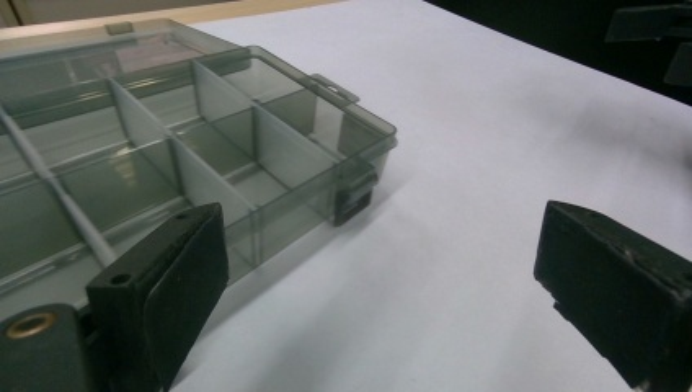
Q1. Compared with the box at (162, 154), is point (118, 54) closer to the camera?
A1. No

Q2. In terms of distance from the camera, does point (609, 324) exceed point (330, 257)?
A2. No

Q3. If you measured from the camera, would point (555, 234) or point (441, 304) be closer?
A3. Point (555, 234)

Q4. What's the distance to point (323, 242) from the camera position? A rough figure will do.
A4. 0.19 meters

Q5. Quick check: how far is point (118, 54) from the box at (162, 154)? A rough figure will do.
A5. 0.19 meters

Q6. How far back from the lens is point (85, 280)? A rough figure will do.
A6. 0.15 meters

Q7. Distance from point (85, 280) to point (609, 324)? A rough figure will do.
A7. 0.18 meters

